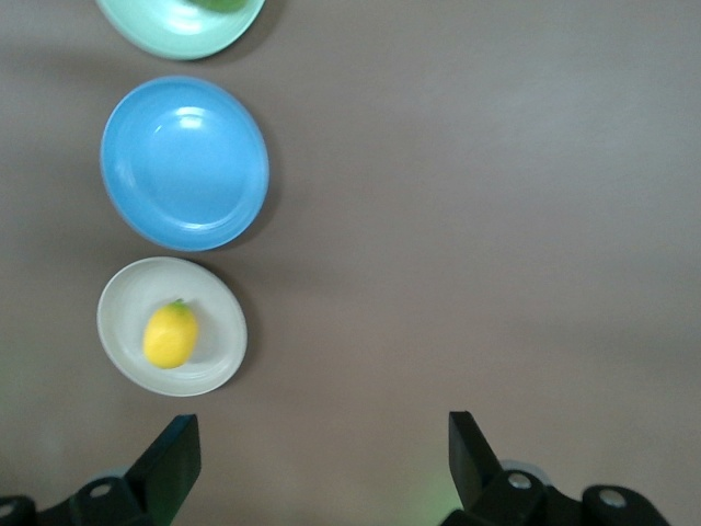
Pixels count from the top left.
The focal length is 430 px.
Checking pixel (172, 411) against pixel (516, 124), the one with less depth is pixel (516, 124).
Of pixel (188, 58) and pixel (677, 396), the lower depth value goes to pixel (188, 58).
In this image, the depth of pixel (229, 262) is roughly 54.8 centimetres.
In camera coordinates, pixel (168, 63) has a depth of 48.6 centimetres.
